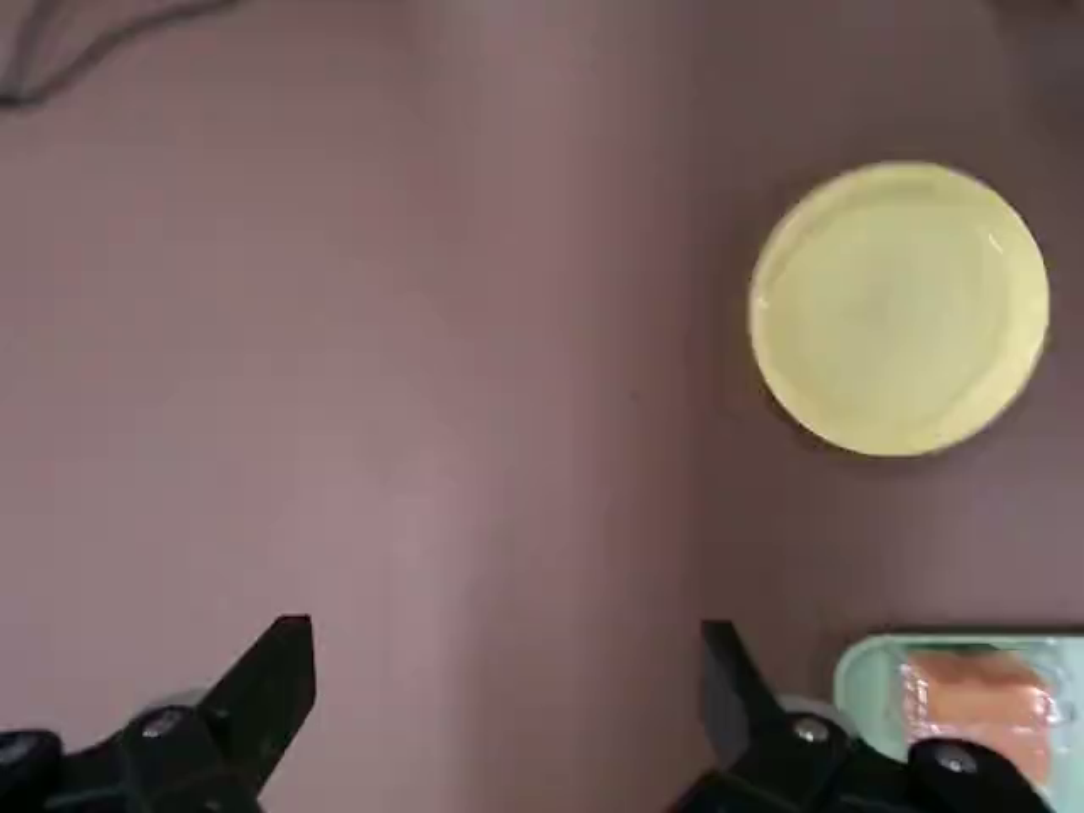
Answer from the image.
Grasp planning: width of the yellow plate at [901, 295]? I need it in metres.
roughly 0.186 metres
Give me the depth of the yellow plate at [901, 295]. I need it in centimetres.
roughly 43.2 centimetres
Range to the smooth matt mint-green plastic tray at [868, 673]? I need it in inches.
roughly 18.0 inches
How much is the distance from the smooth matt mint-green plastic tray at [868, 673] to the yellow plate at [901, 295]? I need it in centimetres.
roughly 26.2 centimetres
